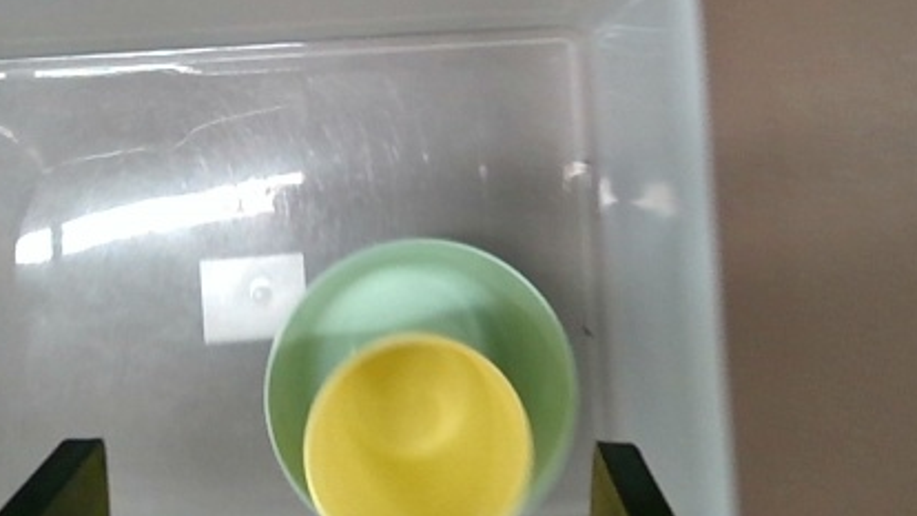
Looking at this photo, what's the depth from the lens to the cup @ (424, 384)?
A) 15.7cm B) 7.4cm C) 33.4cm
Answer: C)
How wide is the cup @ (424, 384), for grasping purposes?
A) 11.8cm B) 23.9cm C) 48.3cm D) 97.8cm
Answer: A)
